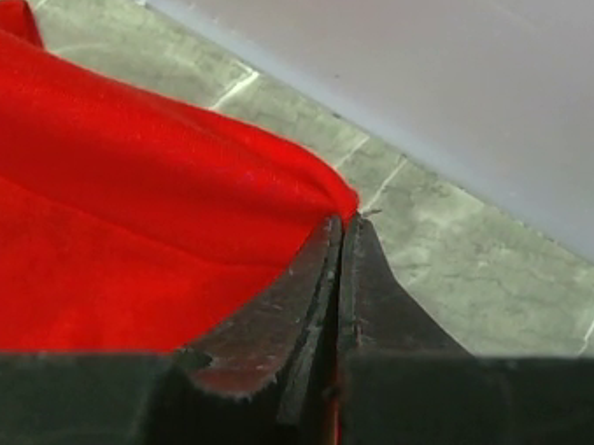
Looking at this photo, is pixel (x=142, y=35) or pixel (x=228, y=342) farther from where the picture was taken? pixel (x=142, y=35)
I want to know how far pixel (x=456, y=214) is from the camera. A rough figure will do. 254 mm
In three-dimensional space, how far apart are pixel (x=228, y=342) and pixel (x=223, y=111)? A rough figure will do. 166 mm
